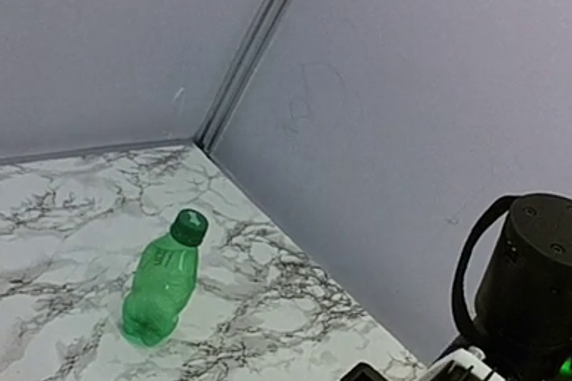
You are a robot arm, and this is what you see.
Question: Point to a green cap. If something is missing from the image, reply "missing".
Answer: (189, 225)

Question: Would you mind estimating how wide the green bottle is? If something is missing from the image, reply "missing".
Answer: Around 2.3 inches, I'd say.

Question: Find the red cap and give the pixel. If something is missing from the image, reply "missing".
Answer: missing

